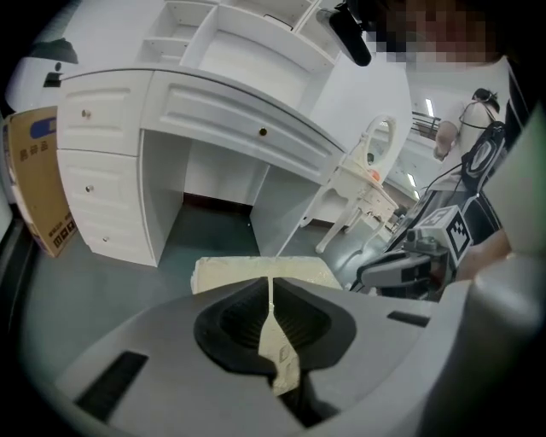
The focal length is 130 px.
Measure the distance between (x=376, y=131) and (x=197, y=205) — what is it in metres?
1.878

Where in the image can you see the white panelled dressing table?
(214, 101)

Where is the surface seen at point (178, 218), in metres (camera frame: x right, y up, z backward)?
(-0.658, -0.005, -0.789)

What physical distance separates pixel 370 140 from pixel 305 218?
3.512ft

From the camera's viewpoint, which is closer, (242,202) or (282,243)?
(282,243)

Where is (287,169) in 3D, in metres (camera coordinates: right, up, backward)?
(0.047, 0.147, -0.378)

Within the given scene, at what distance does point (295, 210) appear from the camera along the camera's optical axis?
1.945 ft

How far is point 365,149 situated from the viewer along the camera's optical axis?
1028mm

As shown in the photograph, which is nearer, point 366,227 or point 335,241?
point 335,241

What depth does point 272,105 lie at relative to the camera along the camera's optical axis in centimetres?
25.6

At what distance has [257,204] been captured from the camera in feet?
3.436

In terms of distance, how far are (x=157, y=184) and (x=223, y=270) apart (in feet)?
1.434

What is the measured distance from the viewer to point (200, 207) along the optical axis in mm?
966

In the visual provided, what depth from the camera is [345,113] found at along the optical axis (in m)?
0.808

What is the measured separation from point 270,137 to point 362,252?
73.09 inches

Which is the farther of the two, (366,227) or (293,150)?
(366,227)

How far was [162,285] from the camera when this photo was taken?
0.443 m

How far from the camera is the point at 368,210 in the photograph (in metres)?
0.952
